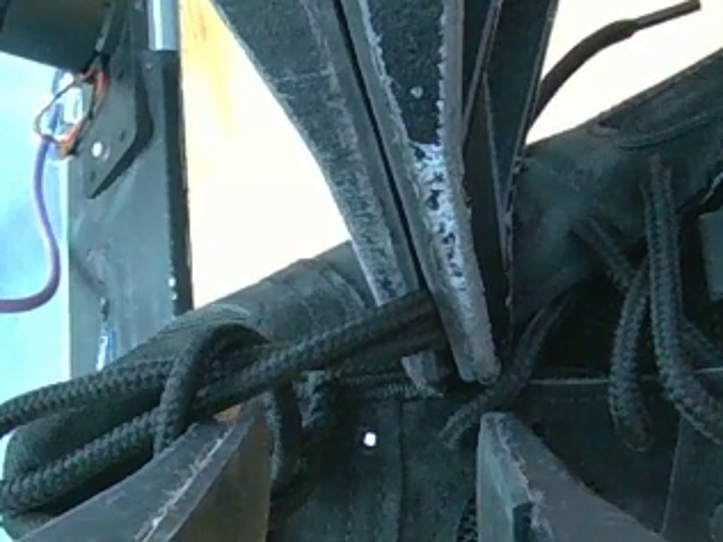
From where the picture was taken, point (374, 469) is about 15.2 cm away.
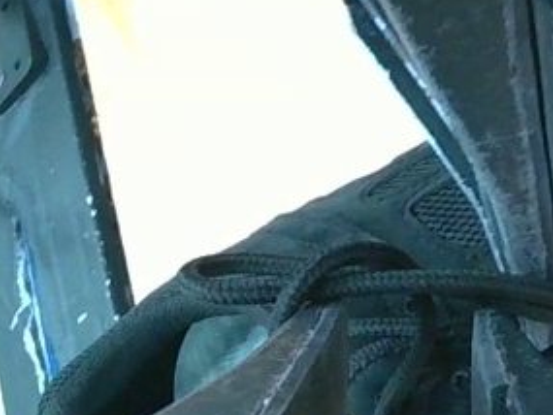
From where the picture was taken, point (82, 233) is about 44.6 cm away.
